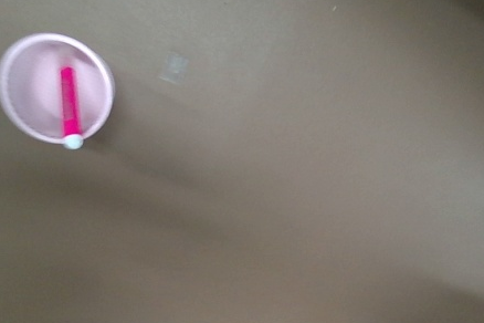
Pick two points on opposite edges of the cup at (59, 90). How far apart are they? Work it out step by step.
True span ≈ 10.9 cm
Edge pixels: (0, 61), (108, 115)
Apparent span = √((108 − 0)² + (115 − 61)²) = 121 px
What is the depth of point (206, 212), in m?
0.535
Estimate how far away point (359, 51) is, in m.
0.502
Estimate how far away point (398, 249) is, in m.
0.612
